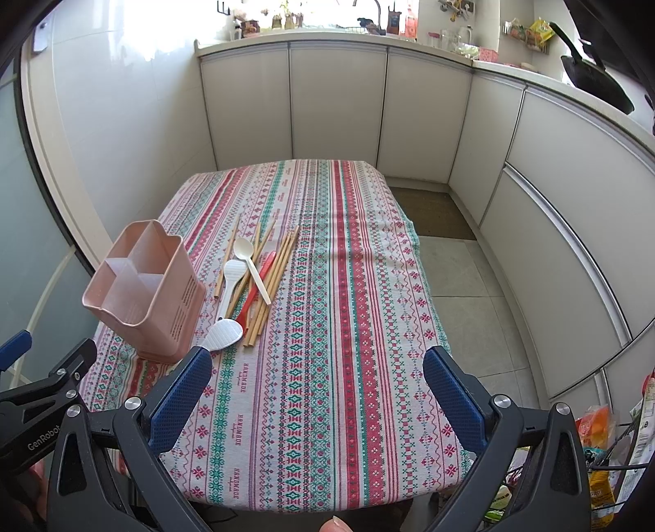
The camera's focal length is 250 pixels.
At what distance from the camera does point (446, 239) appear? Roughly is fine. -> 96 centimetres
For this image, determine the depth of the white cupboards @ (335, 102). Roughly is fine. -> 88 centimetres
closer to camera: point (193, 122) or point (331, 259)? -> point (331, 259)
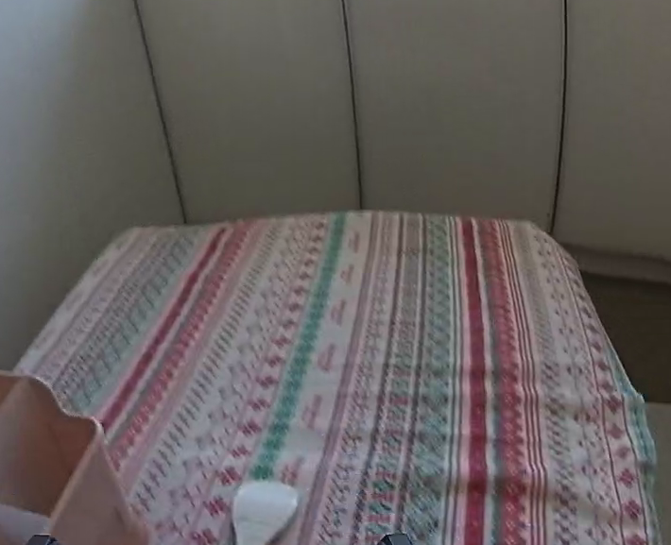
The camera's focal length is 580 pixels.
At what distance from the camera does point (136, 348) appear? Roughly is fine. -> 55 centimetres
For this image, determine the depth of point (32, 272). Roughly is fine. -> 76 centimetres
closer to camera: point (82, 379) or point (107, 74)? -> point (82, 379)
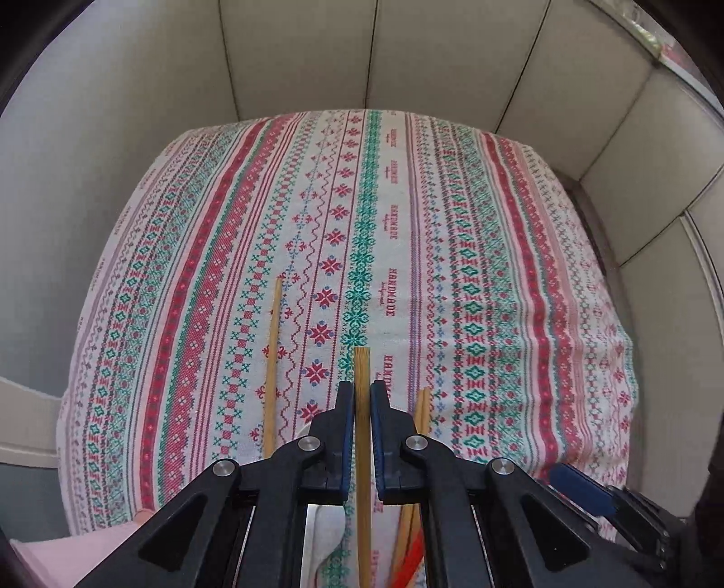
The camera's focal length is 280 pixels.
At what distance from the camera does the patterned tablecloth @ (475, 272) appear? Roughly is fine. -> 22 centimetres
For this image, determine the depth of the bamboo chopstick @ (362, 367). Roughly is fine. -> 12 centimetres
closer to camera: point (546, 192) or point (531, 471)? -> point (531, 471)
